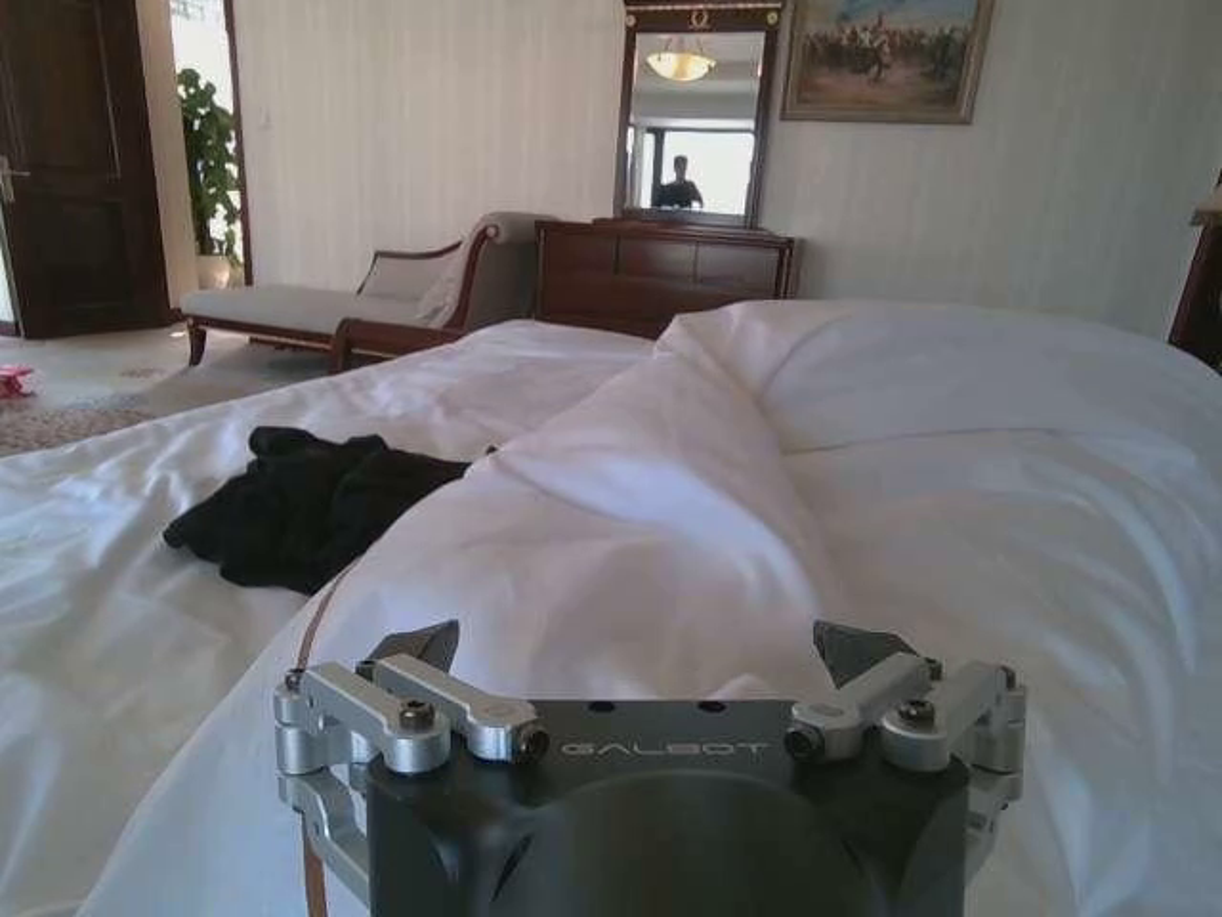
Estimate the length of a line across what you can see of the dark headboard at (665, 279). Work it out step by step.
Real size ≈ 115.2 cm
Edge pixels: (538, 273), (794, 287)
Apparent size = √((794 − 538)² + (287 − 273)²) = 256 px
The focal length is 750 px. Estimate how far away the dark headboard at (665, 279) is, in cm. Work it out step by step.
Depth = focal length × real size / apparent size = 750 × 115.2 / 256 = 337.5 cm
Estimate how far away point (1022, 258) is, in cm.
322.0
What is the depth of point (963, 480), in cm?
51.0
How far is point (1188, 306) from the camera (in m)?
2.97
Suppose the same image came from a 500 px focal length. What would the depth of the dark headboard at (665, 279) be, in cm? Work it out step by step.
Depth = focal length × real size / apparent size = 500 × 115.2 / 256 = 225.0 cm
